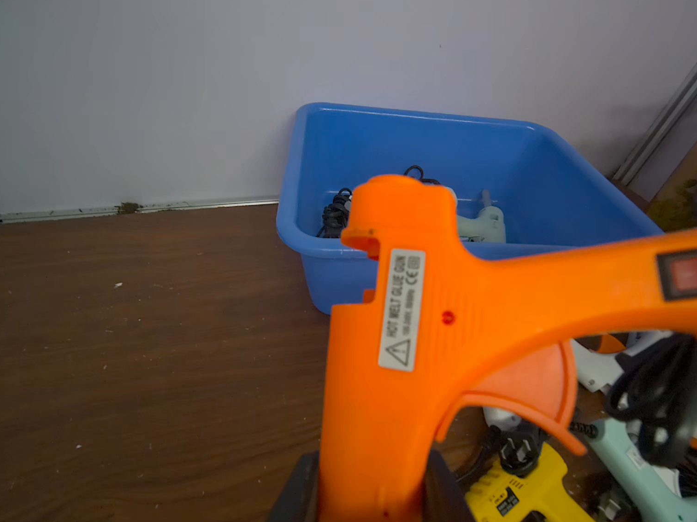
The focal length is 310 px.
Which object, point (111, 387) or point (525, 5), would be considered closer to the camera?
point (111, 387)

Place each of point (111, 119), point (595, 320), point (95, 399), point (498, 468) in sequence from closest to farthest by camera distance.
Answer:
1. point (595, 320)
2. point (498, 468)
3. point (95, 399)
4. point (111, 119)

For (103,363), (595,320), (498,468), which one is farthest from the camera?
(103,363)

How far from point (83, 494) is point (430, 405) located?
0.31 metres

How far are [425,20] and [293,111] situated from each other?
0.684 feet

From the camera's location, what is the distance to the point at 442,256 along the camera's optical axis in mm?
74

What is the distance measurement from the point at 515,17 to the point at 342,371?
55.2 cm

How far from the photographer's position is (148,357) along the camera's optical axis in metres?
0.31

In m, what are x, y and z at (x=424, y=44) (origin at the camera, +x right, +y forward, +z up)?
(0.106, 0.442, 0.278)

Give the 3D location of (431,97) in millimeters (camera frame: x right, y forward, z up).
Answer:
(130, 491, 235)

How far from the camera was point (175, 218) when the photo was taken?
1.511ft

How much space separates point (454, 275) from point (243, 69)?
0.45m

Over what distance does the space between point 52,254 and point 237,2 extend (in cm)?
36.0

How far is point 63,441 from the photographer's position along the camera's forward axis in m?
0.26

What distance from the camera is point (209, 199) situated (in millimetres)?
522

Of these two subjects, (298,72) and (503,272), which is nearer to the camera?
(503,272)

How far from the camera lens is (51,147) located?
434 millimetres

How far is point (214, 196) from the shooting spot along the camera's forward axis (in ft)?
1.71

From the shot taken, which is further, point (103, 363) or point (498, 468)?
point (103, 363)

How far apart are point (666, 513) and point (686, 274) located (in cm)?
29.6

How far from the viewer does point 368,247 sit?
0.09 metres

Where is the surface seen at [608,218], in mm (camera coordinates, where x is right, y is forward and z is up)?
(307, 359, 47)

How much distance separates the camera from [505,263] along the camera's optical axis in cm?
7.2
